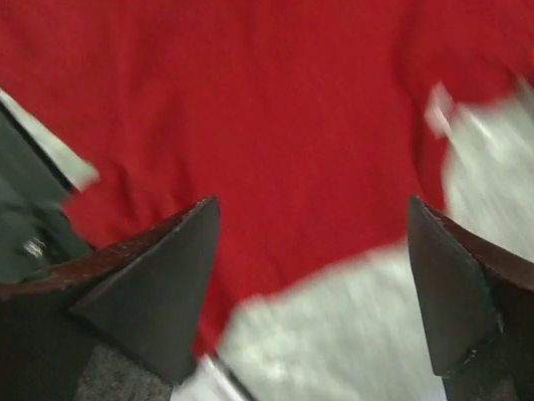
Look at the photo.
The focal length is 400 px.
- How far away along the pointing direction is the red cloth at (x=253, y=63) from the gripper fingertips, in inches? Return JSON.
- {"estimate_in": 7.0}
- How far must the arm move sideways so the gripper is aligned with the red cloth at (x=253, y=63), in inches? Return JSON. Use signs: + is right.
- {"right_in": -2.1}
